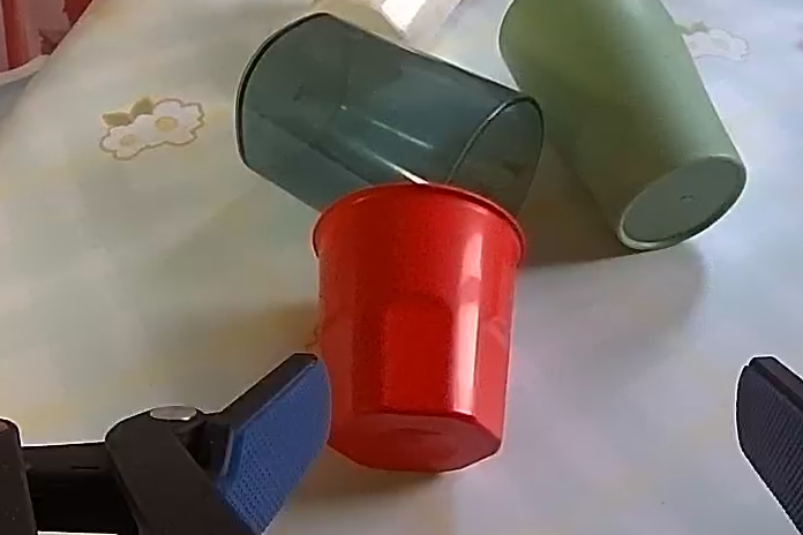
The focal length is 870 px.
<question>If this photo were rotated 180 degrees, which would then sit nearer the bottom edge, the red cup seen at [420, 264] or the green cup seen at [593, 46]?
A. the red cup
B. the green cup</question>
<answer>B</answer>
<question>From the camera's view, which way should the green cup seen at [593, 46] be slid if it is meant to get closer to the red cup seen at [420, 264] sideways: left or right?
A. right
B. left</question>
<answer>B</answer>
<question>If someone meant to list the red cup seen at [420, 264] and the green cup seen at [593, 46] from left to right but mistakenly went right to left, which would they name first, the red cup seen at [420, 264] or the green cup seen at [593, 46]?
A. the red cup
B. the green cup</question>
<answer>B</answer>
